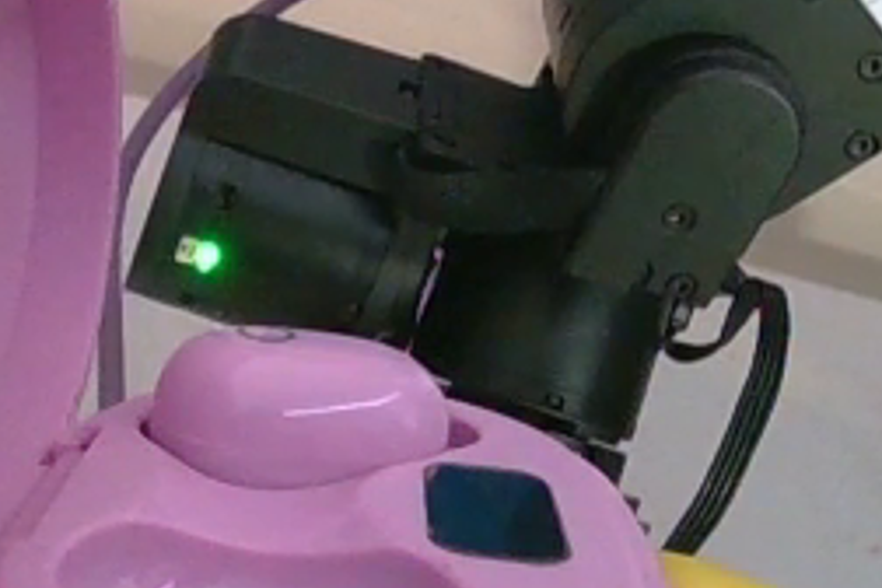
How much does the seated bud at pixel (x=292, y=404) measure along its longest side?
1: 29 millimetres
2: 46 millimetres
3: 19 millimetres
3: 19 millimetres
How much distance separates the camera from the seated bud at pixel (x=292, y=404)?
1: 155 millimetres
2: 491 millimetres
3: 87 millimetres
4: 276 millimetres
3: 87 millimetres
